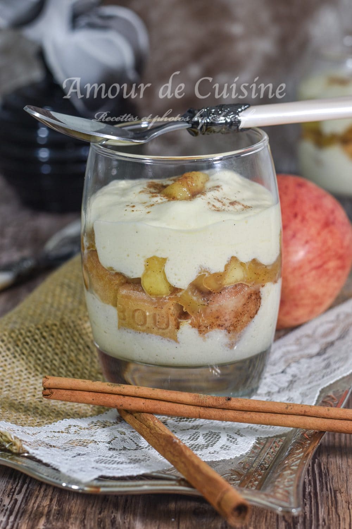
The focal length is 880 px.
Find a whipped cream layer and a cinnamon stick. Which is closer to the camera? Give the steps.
Whipped cream layer: pixel (186, 337), depth ≈ 32.3 cm
Cinnamon stick: pixel (190, 466), depth ≈ 28.5 cm
Compare the depths: 28.5 < 32.3
Closer: cinnamon stick
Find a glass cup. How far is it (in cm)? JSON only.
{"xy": [183, 260], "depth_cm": 31.1}
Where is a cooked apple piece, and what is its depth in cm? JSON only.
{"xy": [228, 309], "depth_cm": 32.1}
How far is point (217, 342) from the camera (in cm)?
32.7
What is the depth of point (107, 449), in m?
0.315
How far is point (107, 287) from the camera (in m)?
0.327
